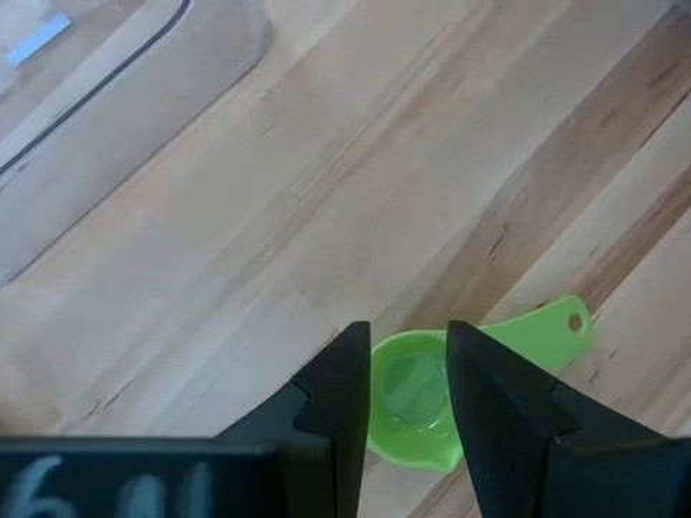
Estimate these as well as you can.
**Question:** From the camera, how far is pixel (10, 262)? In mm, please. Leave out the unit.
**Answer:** 270

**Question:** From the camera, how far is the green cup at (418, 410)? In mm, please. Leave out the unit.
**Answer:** 252

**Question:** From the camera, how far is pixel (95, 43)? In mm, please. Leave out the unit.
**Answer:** 276

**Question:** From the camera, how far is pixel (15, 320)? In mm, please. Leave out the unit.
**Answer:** 268

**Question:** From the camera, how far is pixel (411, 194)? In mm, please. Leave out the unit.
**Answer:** 265

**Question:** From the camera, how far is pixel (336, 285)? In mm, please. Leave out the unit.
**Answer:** 263

